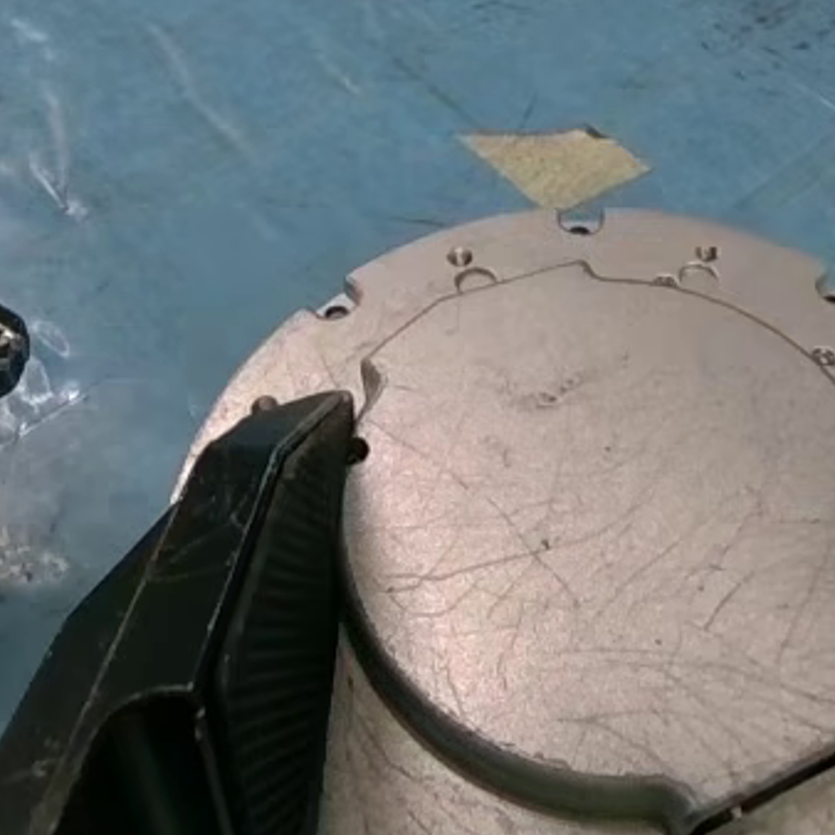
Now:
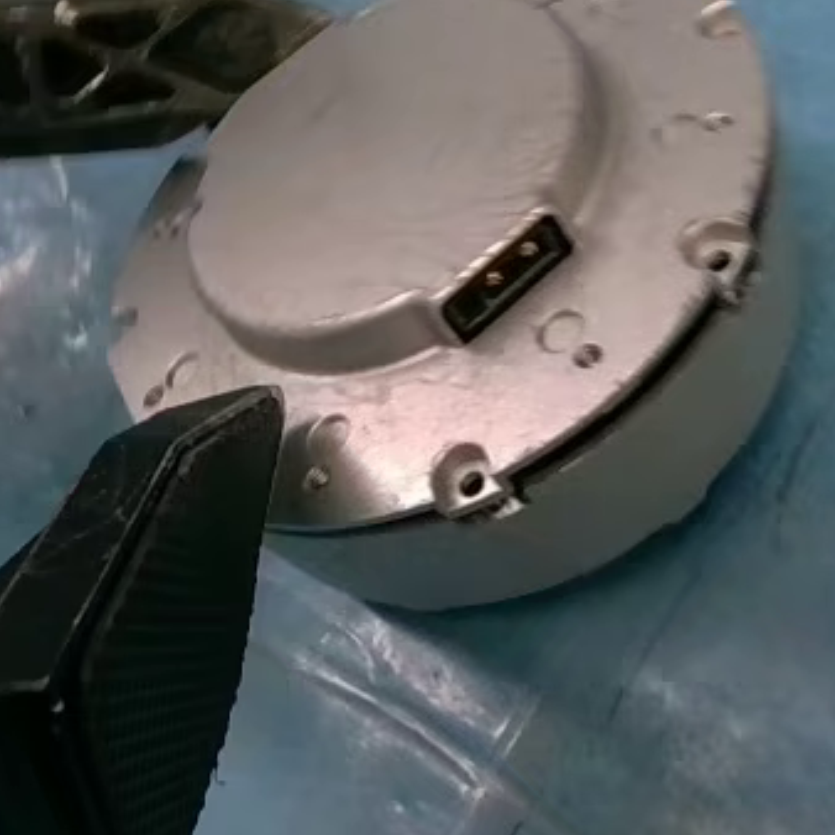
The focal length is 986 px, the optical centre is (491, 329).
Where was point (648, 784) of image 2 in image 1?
out of view
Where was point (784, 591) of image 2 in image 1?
out of view
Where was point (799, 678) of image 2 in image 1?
out of view
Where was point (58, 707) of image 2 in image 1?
on the gripper
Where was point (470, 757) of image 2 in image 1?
out of view
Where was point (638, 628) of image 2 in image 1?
out of view
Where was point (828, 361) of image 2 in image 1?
out of view
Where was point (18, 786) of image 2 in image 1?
on the gripper
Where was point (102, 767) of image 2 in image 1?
on the gripper
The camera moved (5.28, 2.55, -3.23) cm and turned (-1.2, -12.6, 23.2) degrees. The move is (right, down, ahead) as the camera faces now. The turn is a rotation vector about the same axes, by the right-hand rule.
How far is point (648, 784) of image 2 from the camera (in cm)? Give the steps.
In image 1: out of view, so can't triangulate
Depth by eye ≈ 11.4 cm
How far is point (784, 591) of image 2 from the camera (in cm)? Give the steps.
In image 1: out of view, so can't triangulate
Depth by eye ≈ 12.0 cm
